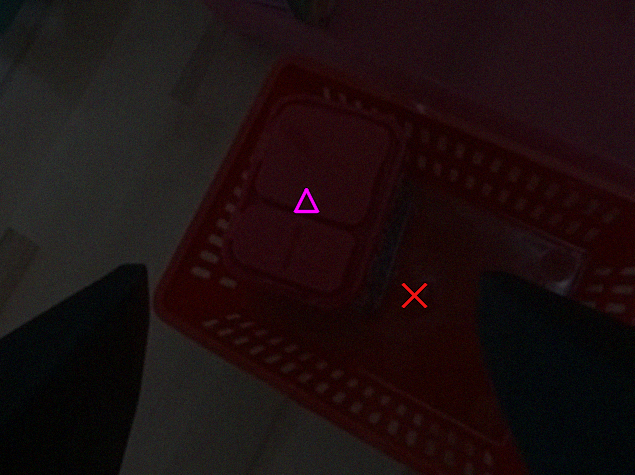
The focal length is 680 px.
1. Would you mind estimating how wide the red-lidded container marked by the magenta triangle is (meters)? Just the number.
0.047
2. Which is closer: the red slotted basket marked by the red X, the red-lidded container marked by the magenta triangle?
red-lidded container
